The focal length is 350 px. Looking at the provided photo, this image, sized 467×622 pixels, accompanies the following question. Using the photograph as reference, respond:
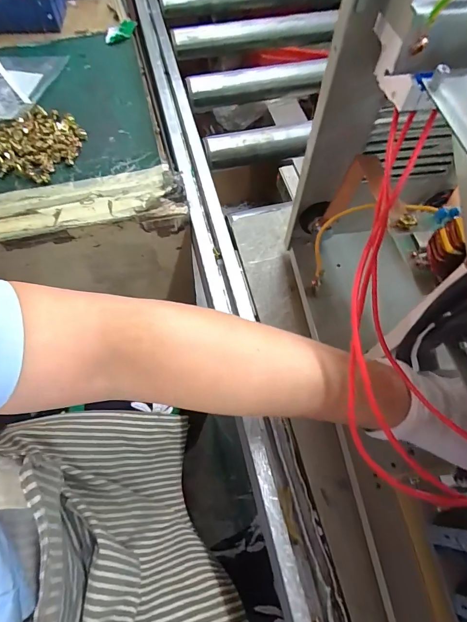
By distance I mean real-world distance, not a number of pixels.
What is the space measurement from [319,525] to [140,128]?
1.674ft

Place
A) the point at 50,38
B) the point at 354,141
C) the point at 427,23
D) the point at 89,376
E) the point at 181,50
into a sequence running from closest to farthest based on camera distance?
the point at 427,23 → the point at 89,376 → the point at 354,141 → the point at 50,38 → the point at 181,50

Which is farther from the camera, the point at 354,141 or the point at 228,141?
the point at 228,141

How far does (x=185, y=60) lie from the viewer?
0.726 meters

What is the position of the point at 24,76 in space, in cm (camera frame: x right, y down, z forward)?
(-33.4, -37.5, 55.9)

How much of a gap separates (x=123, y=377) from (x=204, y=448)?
34.72 inches

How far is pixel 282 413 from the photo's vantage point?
0.242 m

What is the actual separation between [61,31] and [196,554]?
0.857 metres

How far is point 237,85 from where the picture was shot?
24.37 inches

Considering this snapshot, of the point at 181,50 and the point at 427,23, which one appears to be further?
the point at 181,50

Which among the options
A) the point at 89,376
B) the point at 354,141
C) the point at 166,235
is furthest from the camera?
the point at 166,235

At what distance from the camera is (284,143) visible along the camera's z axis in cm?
53.7

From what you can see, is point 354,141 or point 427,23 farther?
point 354,141

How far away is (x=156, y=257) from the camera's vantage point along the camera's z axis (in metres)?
0.487

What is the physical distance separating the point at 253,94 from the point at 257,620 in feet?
2.577

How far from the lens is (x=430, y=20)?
164 mm

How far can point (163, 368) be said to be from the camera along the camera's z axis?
215mm

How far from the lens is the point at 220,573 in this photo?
448 millimetres

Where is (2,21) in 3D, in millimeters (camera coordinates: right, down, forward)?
(-396, -496, 599)

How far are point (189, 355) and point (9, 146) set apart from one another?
0.427 m

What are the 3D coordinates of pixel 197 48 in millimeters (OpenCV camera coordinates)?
(-72, -519, 702)

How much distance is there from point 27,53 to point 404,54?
0.659 meters

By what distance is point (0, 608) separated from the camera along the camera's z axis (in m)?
0.215
